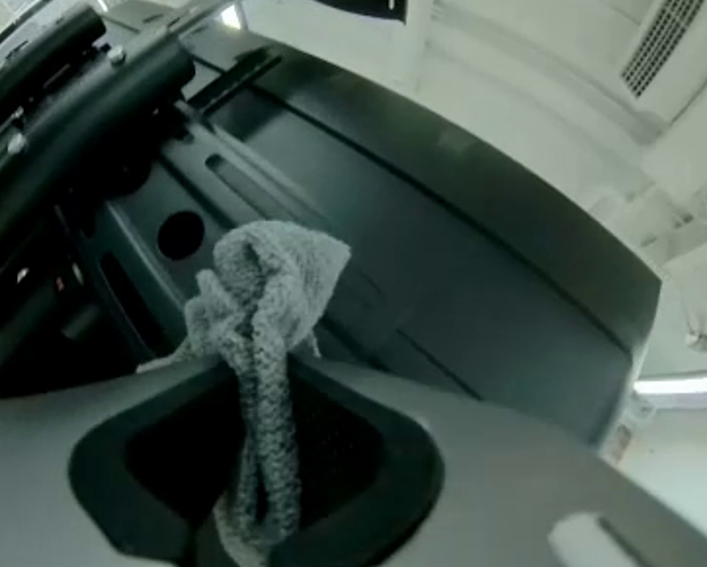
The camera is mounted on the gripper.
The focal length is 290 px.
Query: Which would the camera see as farther away: pixel column 250, row 233 or pixel column 370, row 218?
Result: Pixel column 370, row 218 is farther.
Query: Which would the camera see as farther away: pixel column 415, row 8 or the grey cloth @ column 262, row 292?
Result: Pixel column 415, row 8 is farther.
Query: Which would the camera see as farther away: pixel column 274, row 75 or pixel column 106, row 65?
Result: Pixel column 274, row 75 is farther.
Query: Which would the camera see as farther away: pixel column 108, row 118 or pixel column 239, row 393?
Result: Pixel column 108, row 118 is farther.
Query: Estimate how far pixel column 108, row 118 lies from pixel column 250, row 233 in the physical scene. I need it in inches.
Result: It's about 5.6 inches.
Query: Quick check: how far is the grey cloth @ column 262, row 292 from pixel column 239, row 393 in inches?
Result: About 1.4 inches.
Query: If I drew a straight line from pixel column 274, row 75 to pixel column 106, row 65, how long would it be in inches?
Result: Around 8.9 inches.
